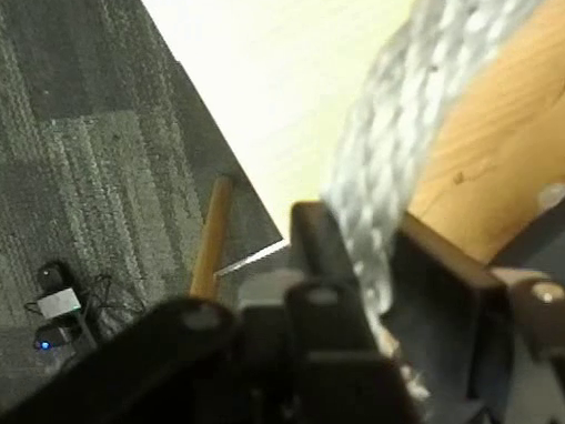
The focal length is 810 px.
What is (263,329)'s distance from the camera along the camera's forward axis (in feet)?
0.402

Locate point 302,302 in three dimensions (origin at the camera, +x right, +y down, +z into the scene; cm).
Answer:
(0.3, 1.4, 12.5)

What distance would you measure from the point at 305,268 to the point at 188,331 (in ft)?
0.128

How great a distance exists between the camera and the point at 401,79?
14.7 centimetres

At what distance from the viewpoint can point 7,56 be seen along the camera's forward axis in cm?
130.4

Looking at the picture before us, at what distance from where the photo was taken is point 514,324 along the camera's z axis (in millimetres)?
119

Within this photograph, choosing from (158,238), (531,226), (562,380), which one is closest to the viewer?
(562,380)

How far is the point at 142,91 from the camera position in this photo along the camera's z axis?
49.99 inches

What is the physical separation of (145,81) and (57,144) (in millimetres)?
200

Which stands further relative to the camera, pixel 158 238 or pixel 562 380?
pixel 158 238

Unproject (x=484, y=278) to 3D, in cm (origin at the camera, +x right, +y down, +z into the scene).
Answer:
(3.2, 1.1, 13.2)

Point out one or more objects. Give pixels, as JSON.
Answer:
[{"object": "rope", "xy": [452, 27]}]

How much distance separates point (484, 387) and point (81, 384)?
0.190 ft

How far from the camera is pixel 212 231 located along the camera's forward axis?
108.1 cm

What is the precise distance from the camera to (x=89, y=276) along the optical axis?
142.0cm

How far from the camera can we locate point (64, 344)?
1.417m

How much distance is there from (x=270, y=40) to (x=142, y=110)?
100.9 centimetres

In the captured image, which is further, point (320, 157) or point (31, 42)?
point (31, 42)
